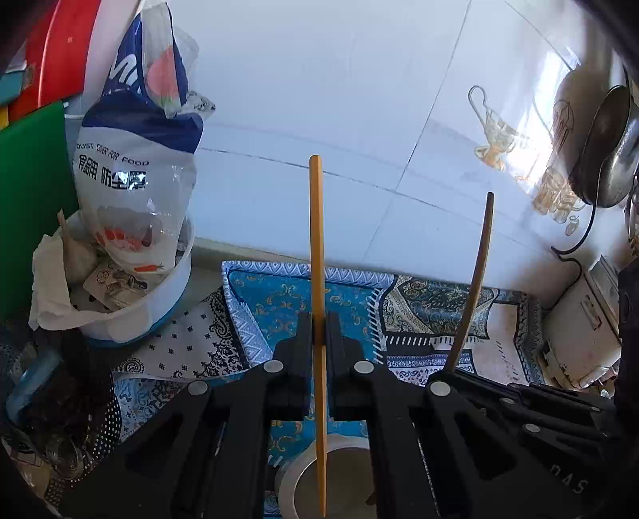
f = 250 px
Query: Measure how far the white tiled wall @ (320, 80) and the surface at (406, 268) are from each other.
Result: 10.7 in
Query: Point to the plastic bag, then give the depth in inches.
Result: (136, 192), 5.5 in
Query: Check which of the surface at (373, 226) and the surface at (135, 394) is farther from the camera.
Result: The surface at (373, 226)
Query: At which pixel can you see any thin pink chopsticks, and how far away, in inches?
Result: Not visible
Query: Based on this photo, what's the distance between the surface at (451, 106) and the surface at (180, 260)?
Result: 12.2 in
